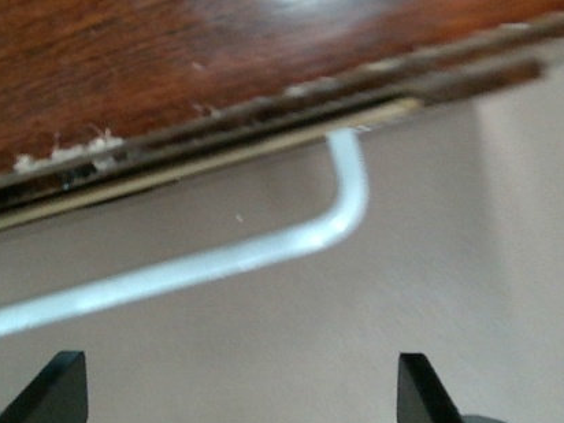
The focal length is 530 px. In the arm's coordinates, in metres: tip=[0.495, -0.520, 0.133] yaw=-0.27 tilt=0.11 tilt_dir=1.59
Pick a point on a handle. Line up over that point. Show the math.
Handle: pixel (108, 290)
Going straight down, the gripper lands at: (266, 294)
Error right in the image: about -0.037 m
Error up in the image: about 0.030 m
Image right, in the arm's axes = (cos(yaw), sin(yaw)) = (cos(-0.27), sin(-0.27)) = (0.964, -0.267)
Image up, in the arm's axes = (-sin(yaw), cos(yaw)) = (0.267, 0.964)
Move = error right * image right + error up * image up = -0.037 * (0.964, -0.267) + 0.030 * (0.267, 0.964) = (-0.028, 0.039) m
Goal = tip + move = (0.495, -0.520) + (-0.028, 0.039) = (0.467, -0.481) m
Length of the move = sqrt((-0.028)^2 + 0.039^2) = 0.048 m
Lined up already (within 0.02 m)? 0.048 >= 0.02, so no
